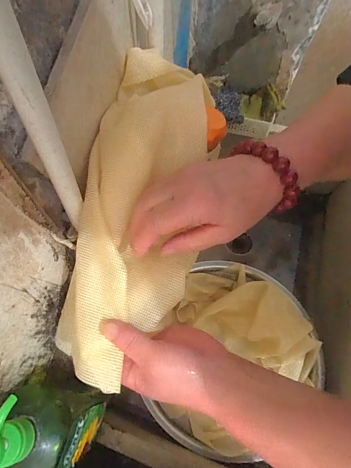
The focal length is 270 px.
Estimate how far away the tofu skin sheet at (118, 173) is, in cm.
27.5
